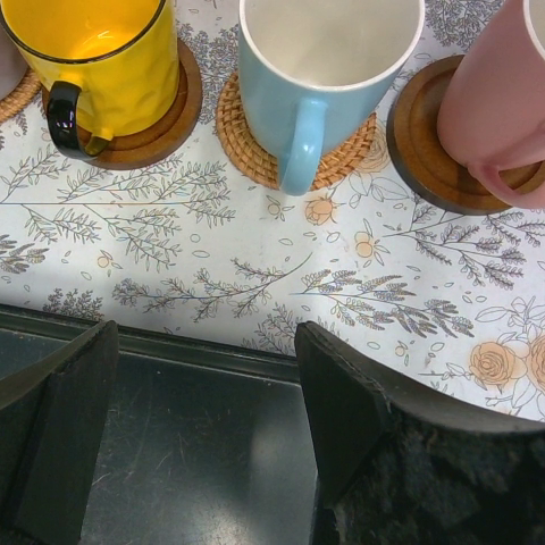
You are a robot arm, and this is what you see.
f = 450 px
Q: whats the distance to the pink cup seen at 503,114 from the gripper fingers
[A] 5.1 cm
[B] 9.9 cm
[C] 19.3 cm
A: [C] 19.3 cm
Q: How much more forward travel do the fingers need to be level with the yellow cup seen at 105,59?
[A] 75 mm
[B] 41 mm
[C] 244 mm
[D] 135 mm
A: [D] 135 mm
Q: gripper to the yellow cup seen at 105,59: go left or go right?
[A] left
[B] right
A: [A] left
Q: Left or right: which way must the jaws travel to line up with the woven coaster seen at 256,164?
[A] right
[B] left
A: [A] right
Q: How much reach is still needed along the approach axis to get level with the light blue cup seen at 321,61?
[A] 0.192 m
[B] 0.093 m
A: [A] 0.192 m
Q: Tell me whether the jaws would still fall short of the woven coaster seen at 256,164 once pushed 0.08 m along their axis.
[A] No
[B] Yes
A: [B] Yes
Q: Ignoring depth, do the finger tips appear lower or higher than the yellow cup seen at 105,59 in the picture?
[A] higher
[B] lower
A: [B] lower
